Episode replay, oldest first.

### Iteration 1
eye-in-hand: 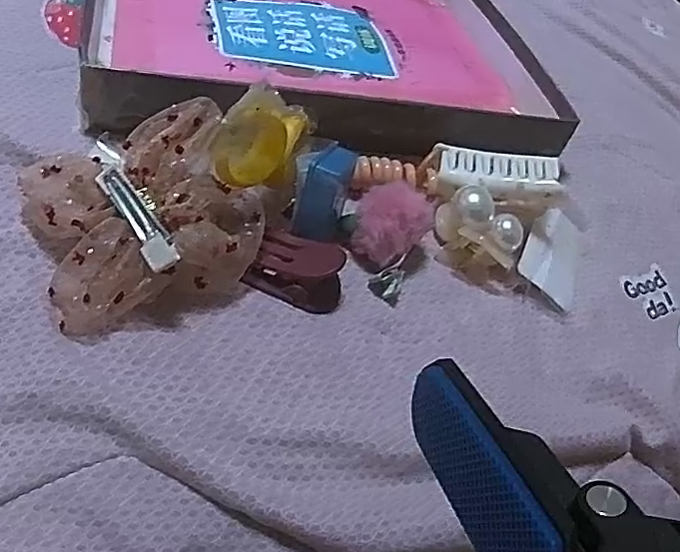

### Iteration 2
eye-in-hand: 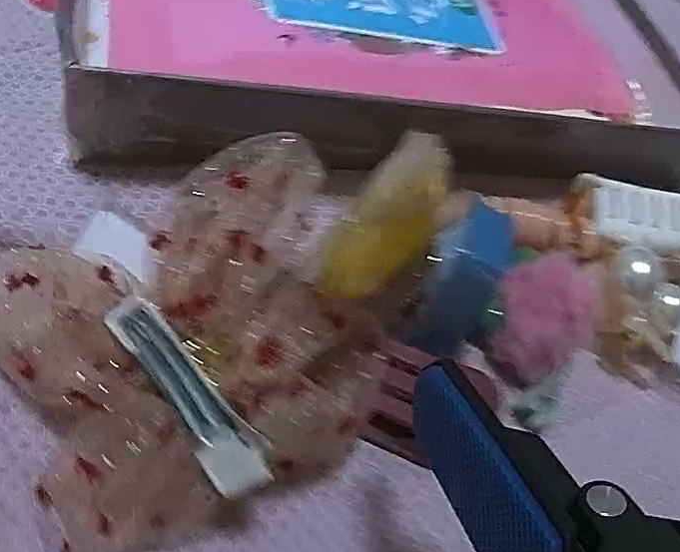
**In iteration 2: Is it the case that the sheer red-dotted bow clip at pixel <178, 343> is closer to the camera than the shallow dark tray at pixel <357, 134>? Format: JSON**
{"answer": true}


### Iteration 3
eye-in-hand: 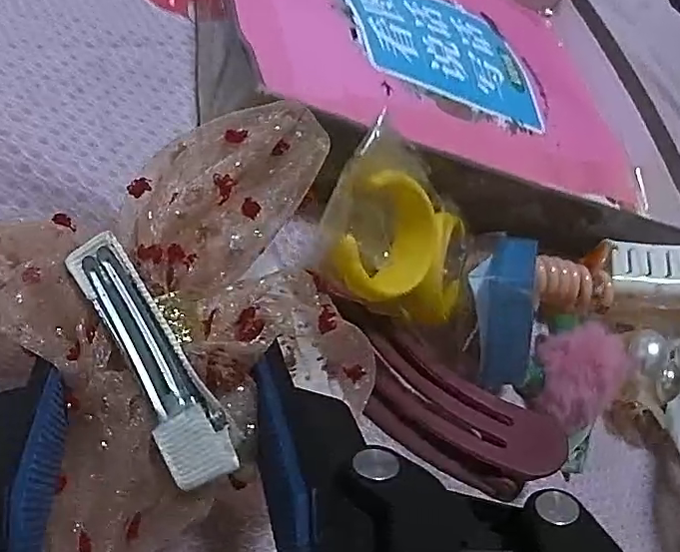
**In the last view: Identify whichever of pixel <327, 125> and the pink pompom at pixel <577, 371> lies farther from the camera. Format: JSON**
{"answer": "pink pompom at pixel <577, 371>"}

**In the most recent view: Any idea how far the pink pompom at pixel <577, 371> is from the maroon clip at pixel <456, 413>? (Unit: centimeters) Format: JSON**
{"answer_cm": 5.6}

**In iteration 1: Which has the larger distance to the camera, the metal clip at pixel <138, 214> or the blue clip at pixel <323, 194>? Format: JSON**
{"answer": "blue clip"}

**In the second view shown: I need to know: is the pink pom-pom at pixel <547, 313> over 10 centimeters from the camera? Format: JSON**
{"answer": true}

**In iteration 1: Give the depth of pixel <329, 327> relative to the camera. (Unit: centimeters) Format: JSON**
{"answer_cm": 26.7}

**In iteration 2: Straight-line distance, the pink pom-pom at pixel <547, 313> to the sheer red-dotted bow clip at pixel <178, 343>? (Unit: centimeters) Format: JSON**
{"answer_cm": 11.9}

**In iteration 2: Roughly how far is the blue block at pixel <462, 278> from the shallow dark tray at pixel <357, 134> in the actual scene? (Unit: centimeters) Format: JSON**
{"answer_cm": 6.0}

